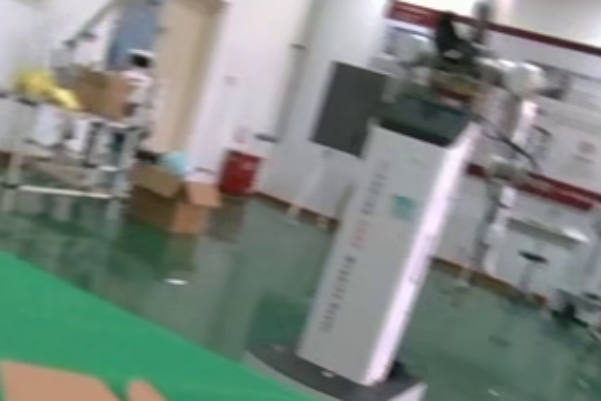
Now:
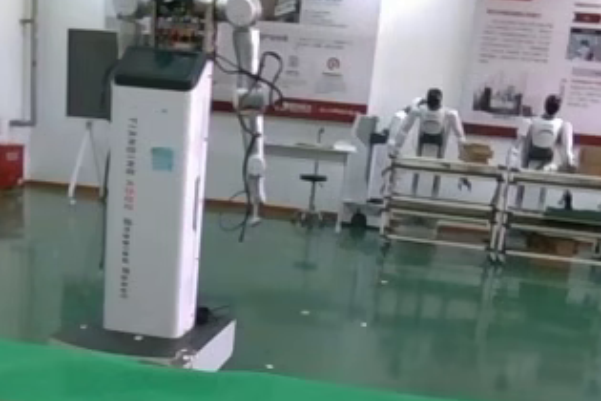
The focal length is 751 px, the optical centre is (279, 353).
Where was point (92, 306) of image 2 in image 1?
[287, 328]
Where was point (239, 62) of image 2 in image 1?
[504, 129]
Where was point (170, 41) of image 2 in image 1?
[439, 94]
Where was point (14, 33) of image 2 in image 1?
[283, 55]
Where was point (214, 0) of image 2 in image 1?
[496, 64]
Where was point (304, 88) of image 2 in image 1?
[549, 166]
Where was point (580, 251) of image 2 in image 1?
out of view
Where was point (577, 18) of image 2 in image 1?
out of view
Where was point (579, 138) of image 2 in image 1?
out of view
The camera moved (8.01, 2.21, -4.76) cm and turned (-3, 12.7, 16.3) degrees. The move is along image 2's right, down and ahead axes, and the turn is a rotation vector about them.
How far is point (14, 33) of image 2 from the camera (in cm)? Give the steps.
In image 1: (283, 55)
Lens distortion: small
Without the rotation = (283, 55) rotated by (3, -12.7, -16.3) degrees = (18, 33)
Parallax in x = 18 - 14 = 4 px, too small to triangulate
Depth ≈ 679.6 cm
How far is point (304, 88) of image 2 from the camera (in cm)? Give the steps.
In image 1: (549, 166)
Lens distortion: small
Without the rotation = (549, 166) rotated by (3, -12.7, -16.3) degrees = (311, 90)
Parallax in x = 311 - 304 = 7 px, too small to triangulate
Depth ≈ 647.4 cm
